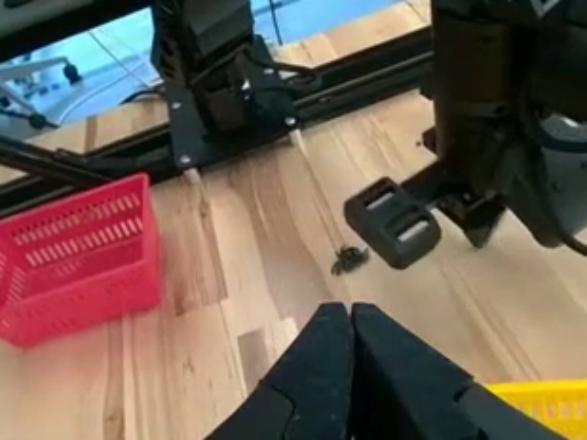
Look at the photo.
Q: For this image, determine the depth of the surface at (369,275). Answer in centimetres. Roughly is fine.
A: About 45 cm from the camera.
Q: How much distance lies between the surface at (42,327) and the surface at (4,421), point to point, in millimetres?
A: Estimated: 73 mm.
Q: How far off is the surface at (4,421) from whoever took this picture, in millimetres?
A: Maybe 448 mm.
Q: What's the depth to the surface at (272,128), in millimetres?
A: Approximately 588 mm.
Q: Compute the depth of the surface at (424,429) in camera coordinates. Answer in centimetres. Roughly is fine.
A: 6 cm or so.
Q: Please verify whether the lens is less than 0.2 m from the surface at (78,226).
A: no
